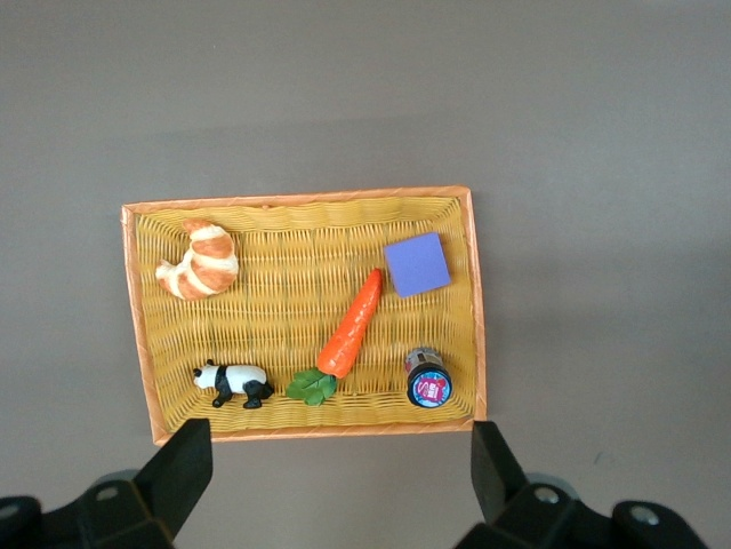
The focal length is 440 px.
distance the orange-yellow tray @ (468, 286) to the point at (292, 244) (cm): 22.0
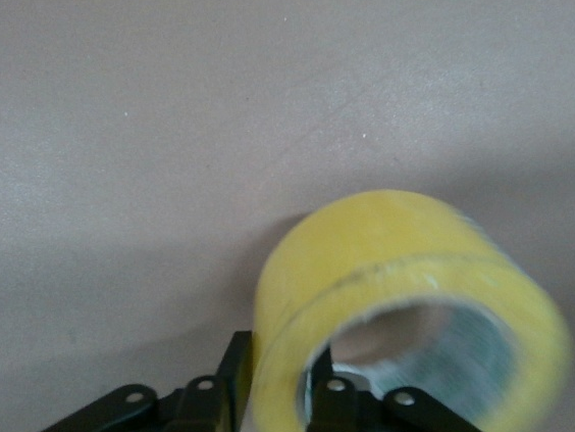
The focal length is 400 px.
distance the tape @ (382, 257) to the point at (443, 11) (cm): 15.4
